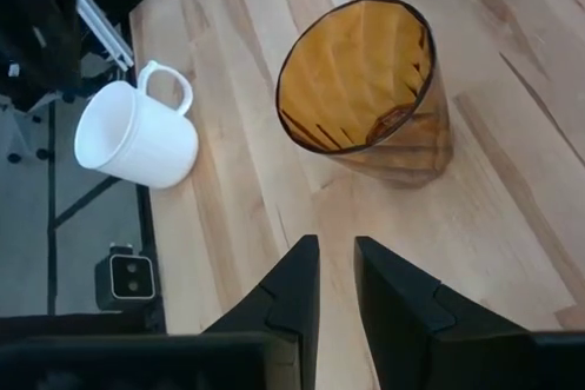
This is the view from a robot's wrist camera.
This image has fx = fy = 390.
**Question:** Ignoring left-right and up-down, how far ahead of the fingers along the gripper's pointing direction is the amber cup?
[1] 9.3 cm
[2] 37.9 cm
[3] 18.8 cm
**Answer:** [3]

**Question:** From the jaws, how far left or right is the amber cup?
[1] left: 2.7 cm
[2] right: 2.7 cm
**Answer:** [2]

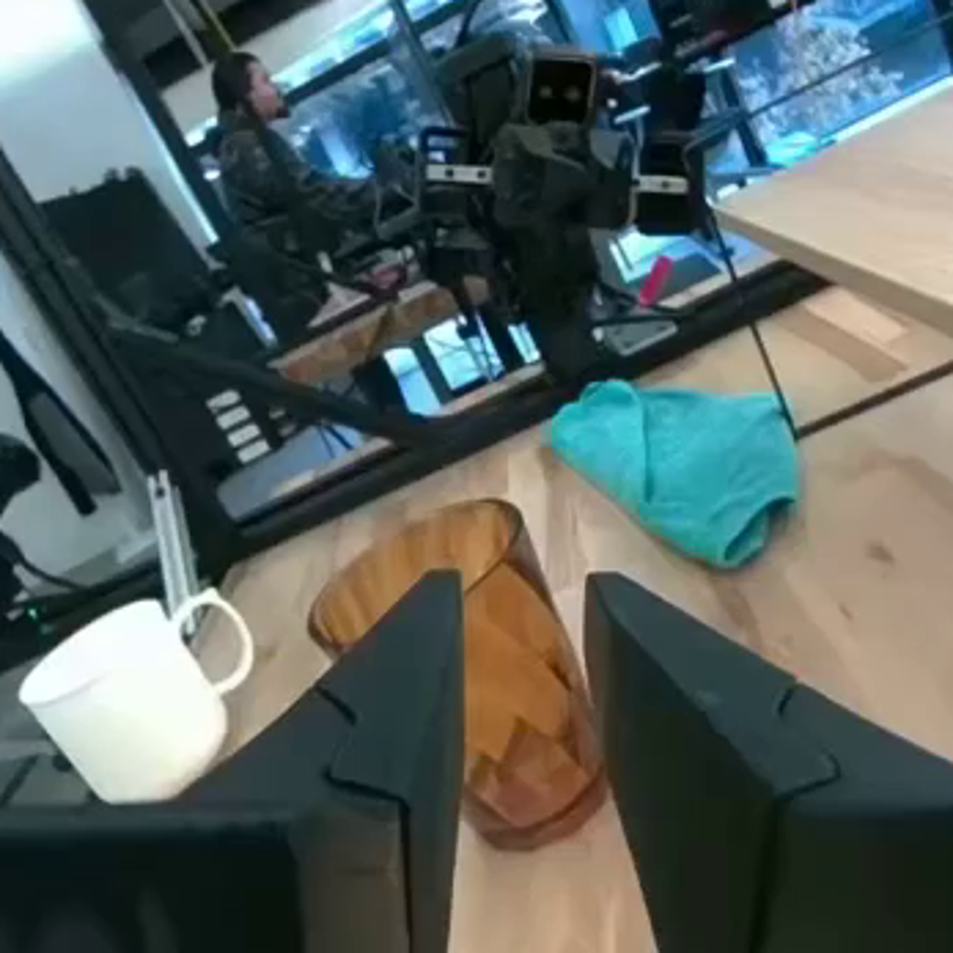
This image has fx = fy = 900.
**Question:** Ignoring left-right and up-down, how far ahead of the fingers along the gripper's pointing direction is the amber cup?
[1] 27.2 cm
[2] 6.3 cm
[3] 16.7 cm
[4] 10.3 cm
**Answer:** [3]

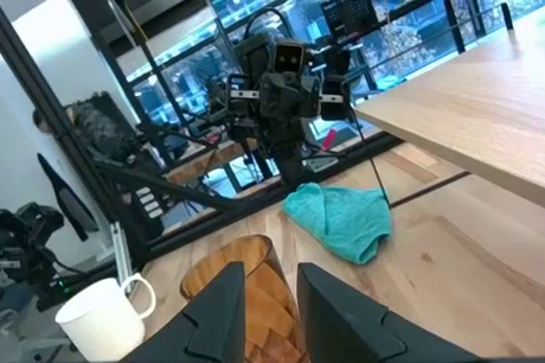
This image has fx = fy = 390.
**Question:** Ignoring left-right and up-down, how far ahead of the fingers along the gripper's pointing direction is the amber cup?
[1] 16.5 cm
[2] 8.7 cm
**Answer:** [1]

